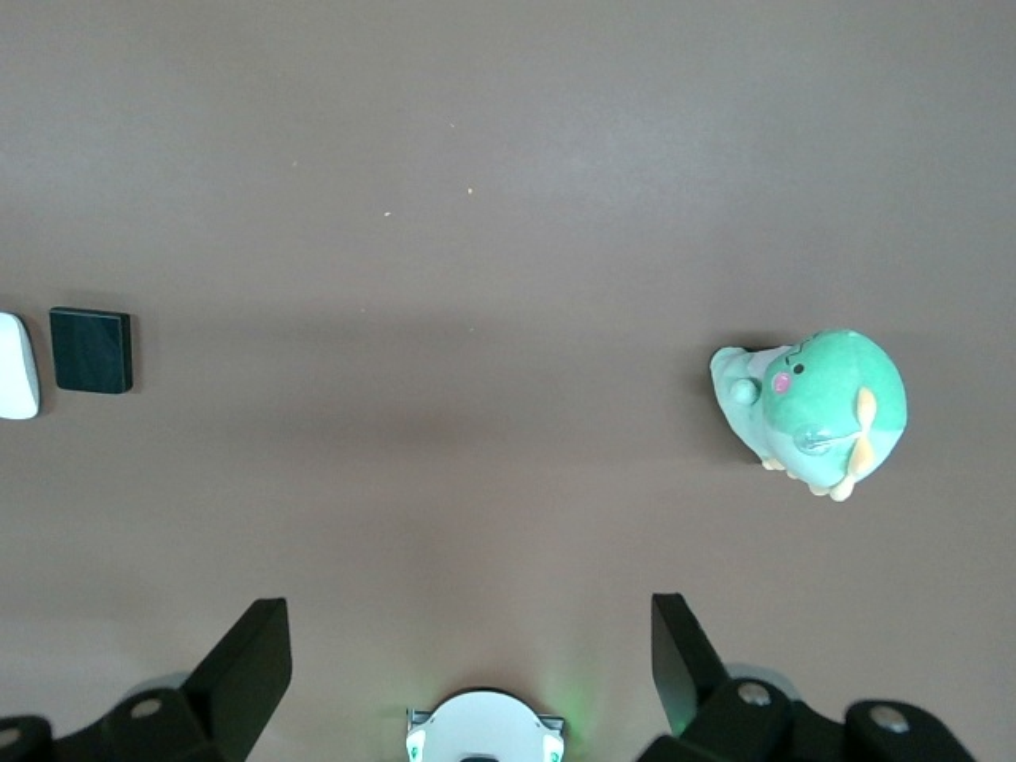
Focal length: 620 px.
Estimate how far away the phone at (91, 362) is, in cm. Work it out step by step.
Actual span ≈ 8.6 cm
Edge pixels: (91, 310), (91, 392)
Apparent span = 392 - 310 = 82 px
Depth = focal length × actual span / apparent span = 620 × 8.6 / 82 = 65.0 cm
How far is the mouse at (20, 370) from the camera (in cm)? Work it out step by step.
Actual span ≈ 10.7 cm
Edge pixels: (20, 319), (20, 419)
Apparent span = 419 - 319 = 100 px
Depth = focal length × actual span / apparent span = 620 × 10.7 / 100 = 66.3 cm
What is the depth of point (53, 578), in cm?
70.6
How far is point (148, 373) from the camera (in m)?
0.640
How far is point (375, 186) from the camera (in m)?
0.585
